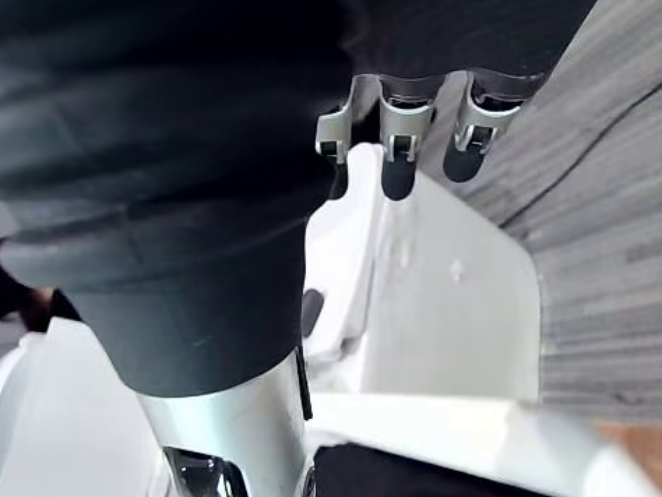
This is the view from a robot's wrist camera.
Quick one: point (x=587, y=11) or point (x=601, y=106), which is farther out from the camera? point (x=601, y=106)
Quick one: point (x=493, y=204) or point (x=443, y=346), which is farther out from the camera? point (x=493, y=204)
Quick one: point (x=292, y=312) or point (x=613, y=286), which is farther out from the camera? point (x=613, y=286)
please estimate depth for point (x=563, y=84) 1.011 m
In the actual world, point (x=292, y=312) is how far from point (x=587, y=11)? 0.074 m
